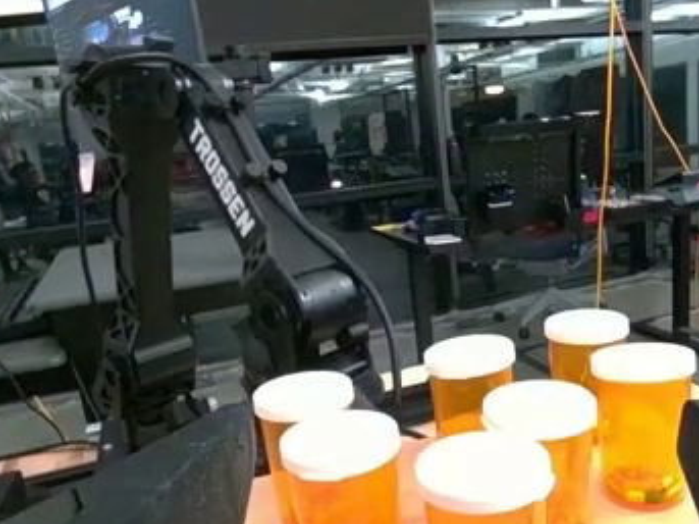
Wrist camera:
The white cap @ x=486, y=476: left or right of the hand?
For the white cap @ x=486, y=476, it's right.

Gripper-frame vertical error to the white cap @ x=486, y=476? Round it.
Move 7 centimetres down.

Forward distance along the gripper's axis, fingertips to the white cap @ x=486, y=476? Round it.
About 9 centimetres.

